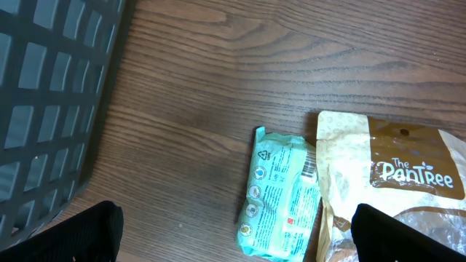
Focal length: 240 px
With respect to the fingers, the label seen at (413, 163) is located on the right.
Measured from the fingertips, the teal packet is 15 cm away.
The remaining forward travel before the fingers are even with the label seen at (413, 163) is 9 cm.
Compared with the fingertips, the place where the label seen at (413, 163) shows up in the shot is higher.
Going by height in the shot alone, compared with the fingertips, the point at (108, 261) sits lower.
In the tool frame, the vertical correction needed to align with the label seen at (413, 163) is 4 cm down.
